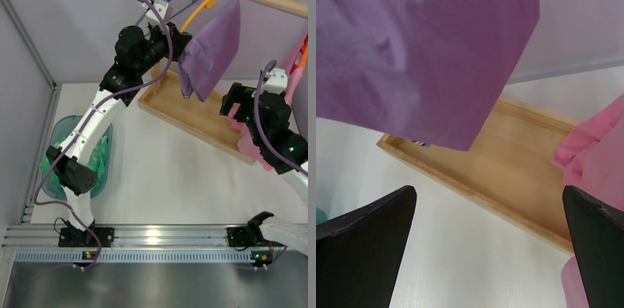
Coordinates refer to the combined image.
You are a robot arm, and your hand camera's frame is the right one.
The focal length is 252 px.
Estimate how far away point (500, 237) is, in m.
0.482
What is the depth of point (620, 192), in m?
0.254
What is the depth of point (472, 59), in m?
0.268
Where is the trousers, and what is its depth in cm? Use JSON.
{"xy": [405, 58], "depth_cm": 21.2}
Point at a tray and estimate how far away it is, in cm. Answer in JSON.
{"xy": [514, 167], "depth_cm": 53.8}
